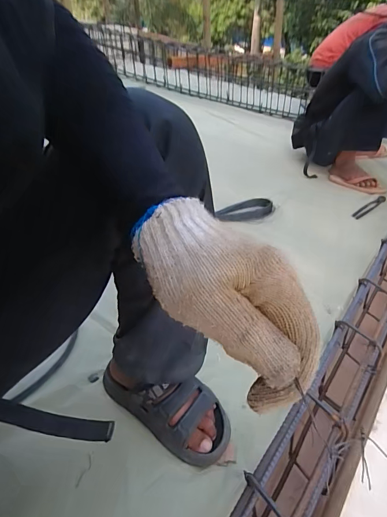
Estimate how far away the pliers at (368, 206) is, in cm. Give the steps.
Opposite edges: (352, 217), (385, 196)
Real size parallel to the image plane ≈ 15.2 cm
Size in the image = sqrt((385 - 352)^2 + (217 - 196)^2) = 39 px
Focal length ≈ 340 px
Distance = focal length * real size / size in the image = 340 * 15.2 / 39 = 132.5 cm
